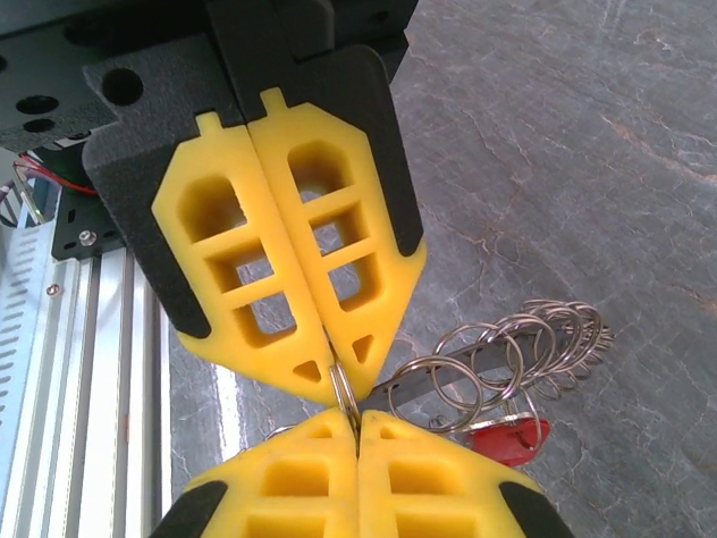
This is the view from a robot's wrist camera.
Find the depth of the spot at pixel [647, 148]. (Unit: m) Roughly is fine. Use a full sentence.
The distance between the lens and the spot at pixel [647, 148] is 0.35 m.

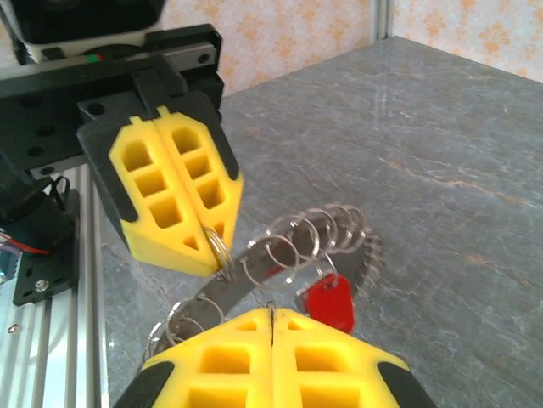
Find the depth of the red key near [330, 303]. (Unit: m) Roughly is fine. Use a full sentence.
The distance between the lens and the red key near [330, 303] is 0.15 m.

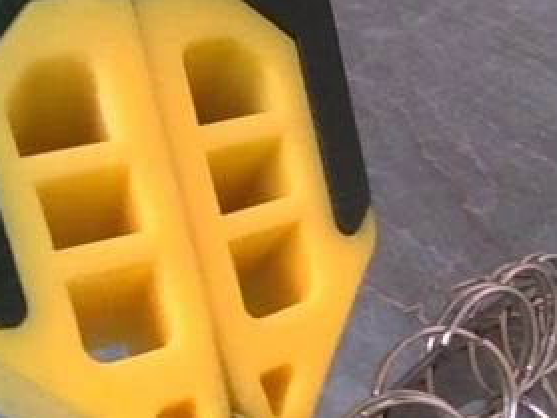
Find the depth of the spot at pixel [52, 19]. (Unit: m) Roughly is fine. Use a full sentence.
The distance between the lens and the spot at pixel [52, 19] is 0.09 m.

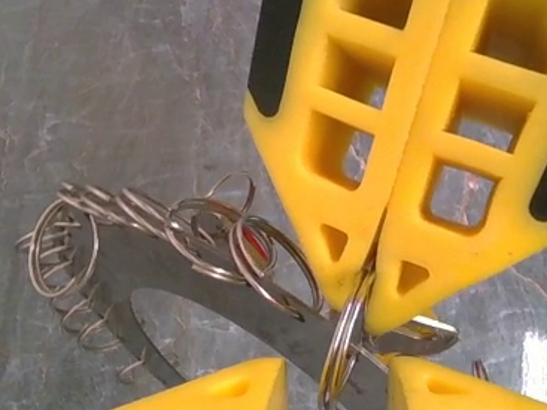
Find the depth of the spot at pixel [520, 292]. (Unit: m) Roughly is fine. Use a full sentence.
The distance between the lens and the spot at pixel [520, 292] is 0.31 m.

